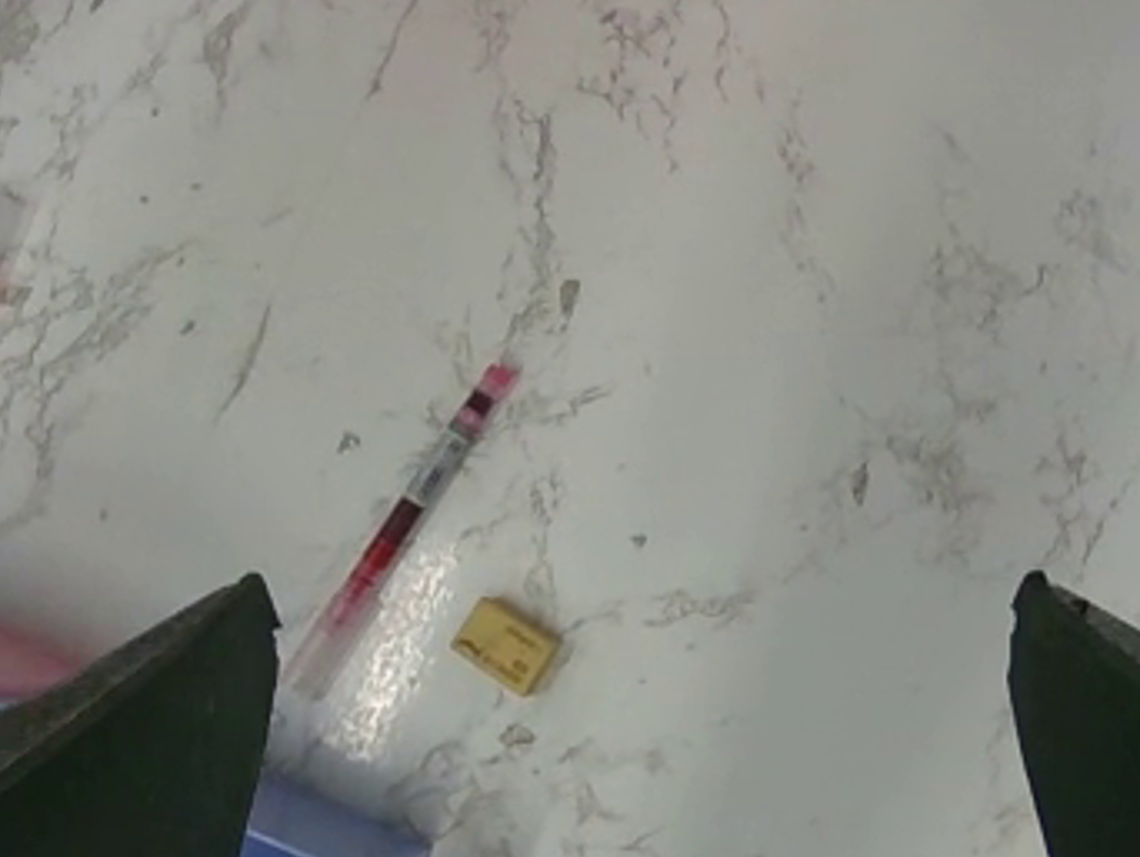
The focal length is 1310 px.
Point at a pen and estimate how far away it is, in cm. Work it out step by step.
Location: (321, 651)
Edges: (297, 692), (505, 365)
Apparent span = sqrt((505 - 297)**2 + (692 - 365)**2) = 388 px
True span ~ 14.3 cm
Distance from the camera = focal length * true span / apparent span = 1310 * 14.3 / 388 = 48.3 cm
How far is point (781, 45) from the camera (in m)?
0.493
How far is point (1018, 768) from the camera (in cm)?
43.4
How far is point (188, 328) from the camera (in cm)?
51.5
